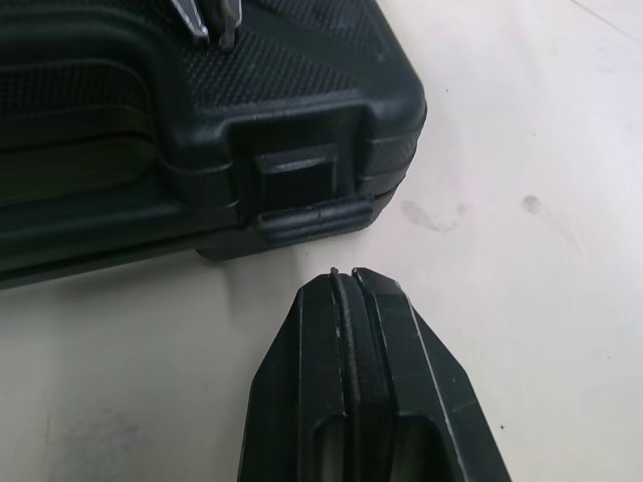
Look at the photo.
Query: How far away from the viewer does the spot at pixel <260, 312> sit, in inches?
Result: 4.4 in, roughly.
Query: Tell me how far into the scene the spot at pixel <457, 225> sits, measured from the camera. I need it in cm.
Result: Estimated at 13.4 cm.
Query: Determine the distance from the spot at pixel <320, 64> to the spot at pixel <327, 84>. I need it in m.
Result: Somewhere around 0.006 m.
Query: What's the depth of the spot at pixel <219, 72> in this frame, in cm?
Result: 7.8 cm.
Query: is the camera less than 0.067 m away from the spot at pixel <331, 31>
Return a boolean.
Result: False
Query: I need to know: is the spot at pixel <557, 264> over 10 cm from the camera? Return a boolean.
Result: True
